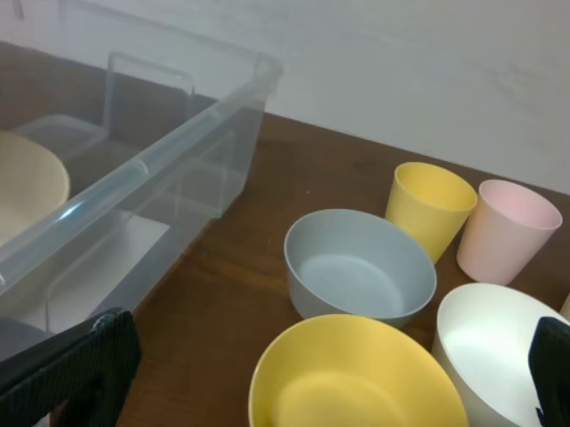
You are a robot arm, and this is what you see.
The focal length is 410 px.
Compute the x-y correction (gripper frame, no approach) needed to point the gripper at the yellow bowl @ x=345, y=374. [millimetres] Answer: To line the gripper up with the yellow bowl @ x=345, y=374 in its own frame, it should move 10 millimetres to the right and 147 millimetres down.
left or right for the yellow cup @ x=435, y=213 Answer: To bring the tool in line with the yellow cup @ x=435, y=213, nudge it right.
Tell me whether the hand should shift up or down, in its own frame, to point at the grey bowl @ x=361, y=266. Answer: For pointing at the grey bowl @ x=361, y=266, the required vertical shift in gripper coordinates is down.
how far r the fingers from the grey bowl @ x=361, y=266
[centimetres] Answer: The Euclidean distance from the gripper fingertips to the grey bowl @ x=361, y=266 is 27.7 centimetres.
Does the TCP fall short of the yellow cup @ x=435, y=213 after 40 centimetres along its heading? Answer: no
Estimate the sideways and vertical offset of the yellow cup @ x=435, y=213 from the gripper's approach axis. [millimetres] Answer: Aligning the claw with the yellow cup @ x=435, y=213 in the tool frame takes 86 millimetres to the right and 81 millimetres down.
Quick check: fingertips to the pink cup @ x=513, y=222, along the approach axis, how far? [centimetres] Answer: In the pointing direction, the distance still to close between the jaws and the pink cup @ x=513, y=222 is 23.1 centimetres.
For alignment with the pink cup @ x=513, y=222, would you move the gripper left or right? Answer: From the hand's current position, the pink cup @ x=513, y=222 is to the right.
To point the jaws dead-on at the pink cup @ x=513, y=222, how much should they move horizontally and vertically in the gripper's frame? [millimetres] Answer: To center the pink cup @ x=513, y=222 on the tool axis, the gripper moves 153 millimetres to the right and 90 millimetres down.
